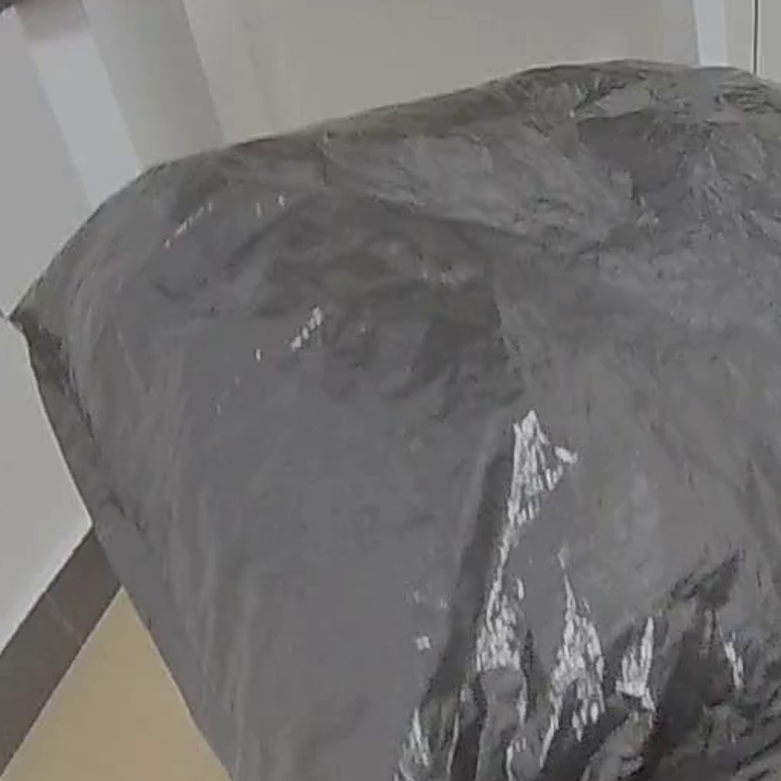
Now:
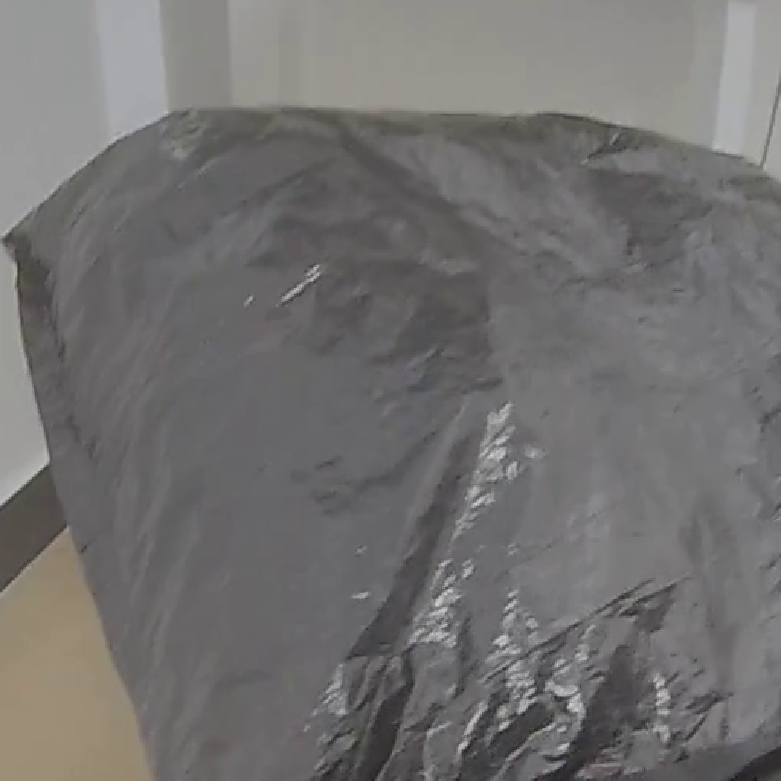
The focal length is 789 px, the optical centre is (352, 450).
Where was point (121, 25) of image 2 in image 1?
[72, 96]
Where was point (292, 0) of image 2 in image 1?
out of view
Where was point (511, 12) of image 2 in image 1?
out of view
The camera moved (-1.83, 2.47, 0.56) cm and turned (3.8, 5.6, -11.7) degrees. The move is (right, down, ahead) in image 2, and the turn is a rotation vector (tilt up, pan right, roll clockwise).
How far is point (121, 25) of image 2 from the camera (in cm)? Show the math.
Same point in image 1: (72, 96)
Lens distortion: too large to triangulate
Estimated depth ≈ 27.7 cm
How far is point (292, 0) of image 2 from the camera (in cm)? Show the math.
Same point in image 1: out of view, so can't triangulate
Estimated depth ≈ 53.1 cm
